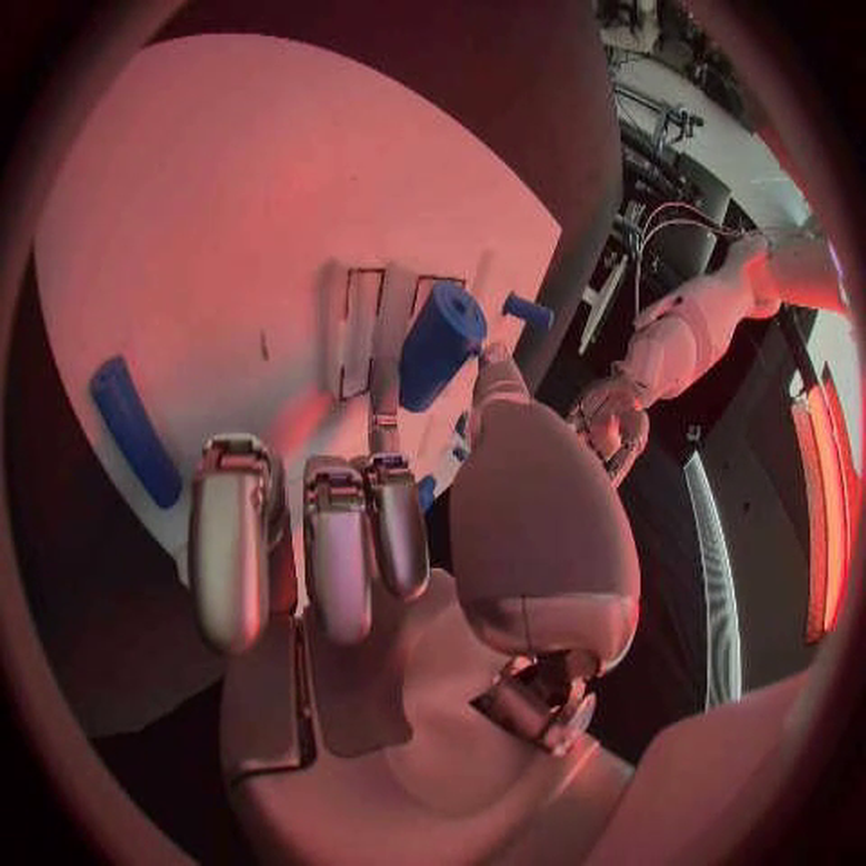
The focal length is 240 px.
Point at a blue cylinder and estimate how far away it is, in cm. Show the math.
Position in the image: (439, 341)
Endpoints: (408, 333), (466, 362)
Size in the image = sqrt((466 - 408)^2 + (362 - 333)^2) = 65 px
Physical size ≈ 3.2 cm
Depth = focal length * physical size / size in the image = 240 * 3.2 / 65 = 11.8 cm
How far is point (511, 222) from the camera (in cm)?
15.9
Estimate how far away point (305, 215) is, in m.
0.070
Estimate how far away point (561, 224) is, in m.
0.227
